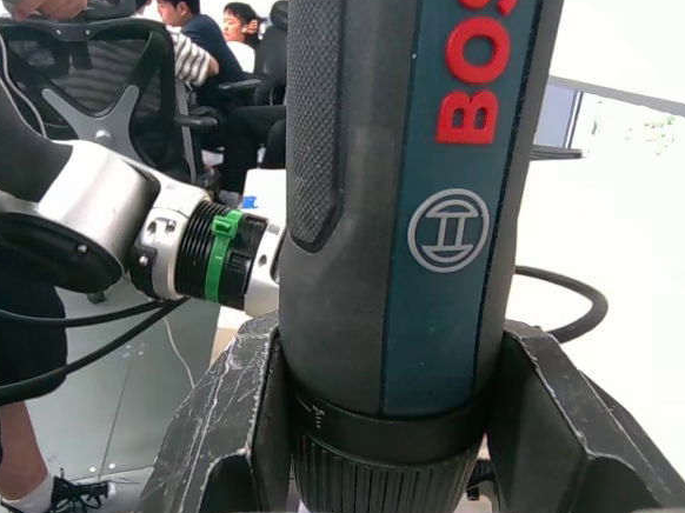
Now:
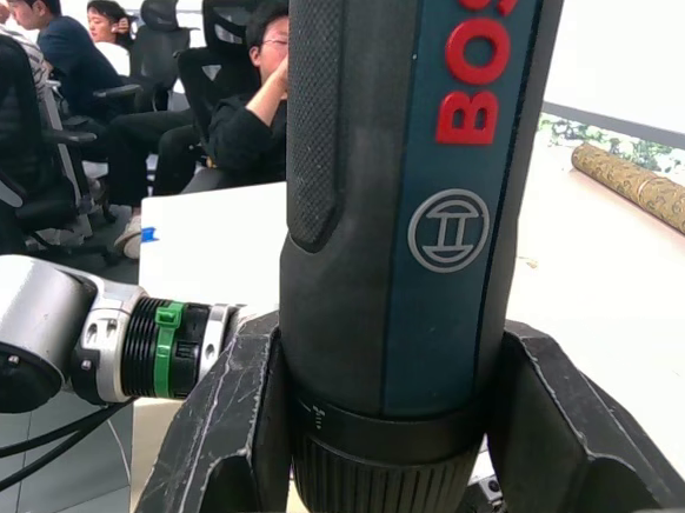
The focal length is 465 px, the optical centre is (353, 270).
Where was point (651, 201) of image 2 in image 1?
out of view
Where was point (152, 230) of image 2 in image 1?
[253, 198]
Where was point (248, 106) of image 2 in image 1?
hidden
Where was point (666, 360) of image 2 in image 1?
out of view
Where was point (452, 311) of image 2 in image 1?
on the gripper
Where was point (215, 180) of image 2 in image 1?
hidden
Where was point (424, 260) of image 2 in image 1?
moved
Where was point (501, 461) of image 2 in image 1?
on the gripper
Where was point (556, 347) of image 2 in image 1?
on the gripper
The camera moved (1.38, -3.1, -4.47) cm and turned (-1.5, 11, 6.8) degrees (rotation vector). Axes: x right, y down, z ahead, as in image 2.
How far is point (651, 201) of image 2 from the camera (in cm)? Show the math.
Same point in image 1: out of view, so can't triangulate
Depth ~ 57.8 cm
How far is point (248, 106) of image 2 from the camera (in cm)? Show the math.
Same point in image 1: hidden, so can't triangulate
Depth ~ 103.3 cm
